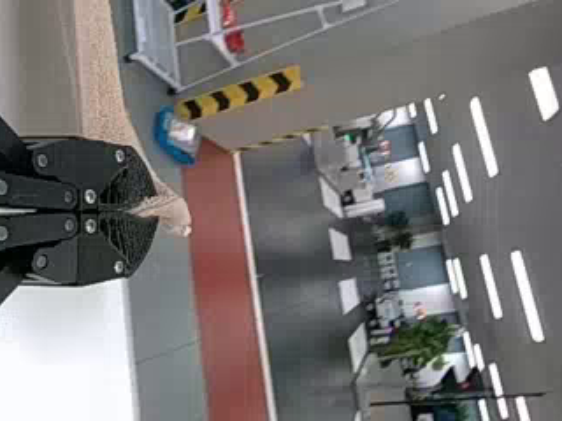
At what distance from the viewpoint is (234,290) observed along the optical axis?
107.26 inches

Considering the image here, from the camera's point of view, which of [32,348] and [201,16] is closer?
[32,348]

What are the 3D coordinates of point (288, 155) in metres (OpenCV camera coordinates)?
(0.105, -0.733, 5.064)

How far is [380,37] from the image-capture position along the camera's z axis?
196.9 cm

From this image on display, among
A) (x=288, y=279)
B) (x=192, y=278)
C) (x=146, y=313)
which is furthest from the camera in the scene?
(x=288, y=279)

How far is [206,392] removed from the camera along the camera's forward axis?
210.3cm

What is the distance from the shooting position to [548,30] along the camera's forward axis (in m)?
2.000

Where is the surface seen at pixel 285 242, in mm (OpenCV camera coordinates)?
(48, 350, 4117)

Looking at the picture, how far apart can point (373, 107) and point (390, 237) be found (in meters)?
10.326

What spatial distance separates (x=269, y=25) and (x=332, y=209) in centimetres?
556.7

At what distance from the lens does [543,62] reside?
231.7 centimetres

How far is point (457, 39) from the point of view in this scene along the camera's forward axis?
77.02 inches

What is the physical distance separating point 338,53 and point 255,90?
1.645 ft

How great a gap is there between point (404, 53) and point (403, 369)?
354.68 inches

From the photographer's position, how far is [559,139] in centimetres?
344.0

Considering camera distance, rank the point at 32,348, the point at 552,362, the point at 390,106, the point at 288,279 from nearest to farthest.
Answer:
the point at 32,348, the point at 390,106, the point at 288,279, the point at 552,362

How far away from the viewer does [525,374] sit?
20.923 feet

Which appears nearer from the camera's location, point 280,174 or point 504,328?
point 280,174

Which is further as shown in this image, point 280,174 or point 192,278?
point 280,174

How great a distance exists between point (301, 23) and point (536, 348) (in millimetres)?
5810

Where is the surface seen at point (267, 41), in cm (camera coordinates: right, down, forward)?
(-7.6, -97.7, 218.8)

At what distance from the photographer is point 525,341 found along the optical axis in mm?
5974

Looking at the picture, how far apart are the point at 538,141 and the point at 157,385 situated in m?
4.208
